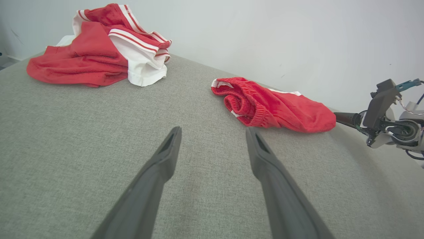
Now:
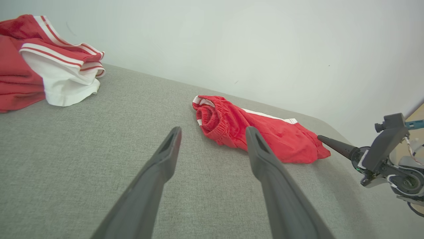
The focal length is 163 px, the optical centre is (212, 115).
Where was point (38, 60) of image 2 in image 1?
[122, 44]
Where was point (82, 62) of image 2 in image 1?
[157, 48]
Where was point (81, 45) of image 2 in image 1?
[152, 34]
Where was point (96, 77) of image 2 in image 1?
[164, 62]
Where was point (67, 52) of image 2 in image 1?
[145, 38]
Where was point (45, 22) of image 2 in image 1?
[128, 11]
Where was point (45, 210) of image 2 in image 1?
[135, 171]
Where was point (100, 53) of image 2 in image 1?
[169, 41]
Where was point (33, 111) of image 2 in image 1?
[118, 88]
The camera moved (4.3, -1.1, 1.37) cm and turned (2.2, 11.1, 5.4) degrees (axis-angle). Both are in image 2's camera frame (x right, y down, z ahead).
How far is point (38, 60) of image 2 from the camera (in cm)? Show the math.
In image 1: (122, 44)
Lens distortion: too large to triangulate
Estimated depth: about 21.4 cm
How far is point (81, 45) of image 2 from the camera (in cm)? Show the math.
In image 1: (152, 34)
Lens distortion: too large to triangulate
Estimated depth: about 28.7 cm
